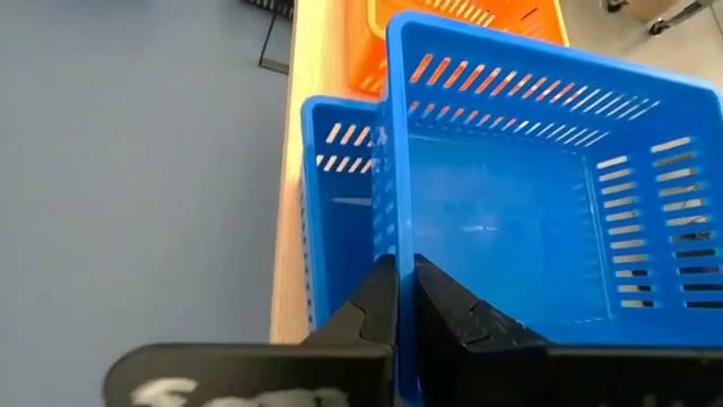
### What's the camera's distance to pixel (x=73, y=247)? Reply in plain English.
The camera sees pixel (x=73, y=247) at a depth of 9.9 inches.

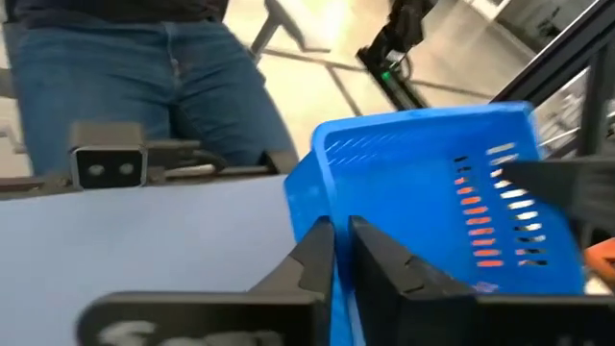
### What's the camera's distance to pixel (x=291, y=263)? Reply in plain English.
The camera sees pixel (x=291, y=263) at a depth of 2.7 inches.

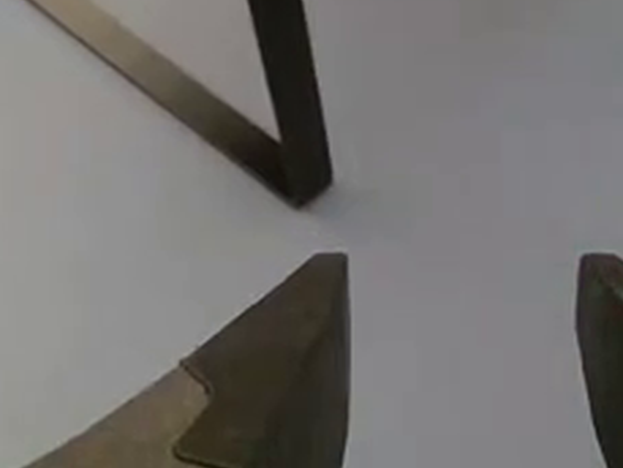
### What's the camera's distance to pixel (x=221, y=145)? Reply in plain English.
The camera sees pixel (x=221, y=145) at a depth of 8.7 inches.

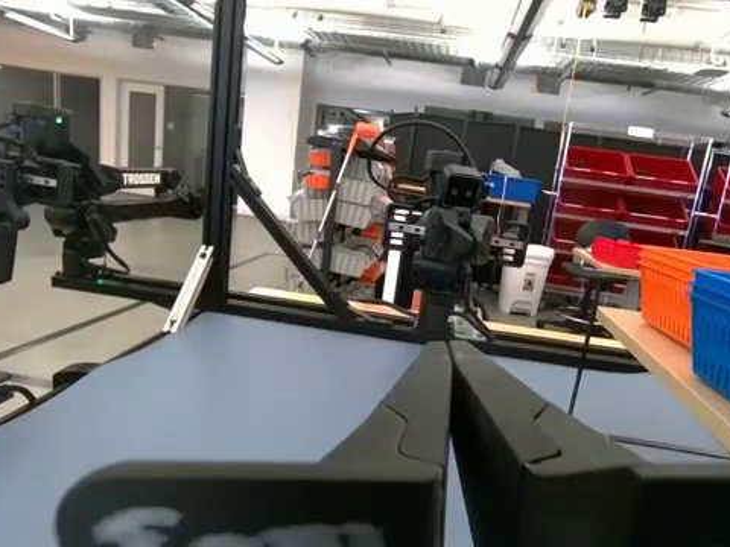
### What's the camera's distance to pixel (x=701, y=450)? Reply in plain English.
The camera sees pixel (x=701, y=450) at a depth of 19.5 inches.

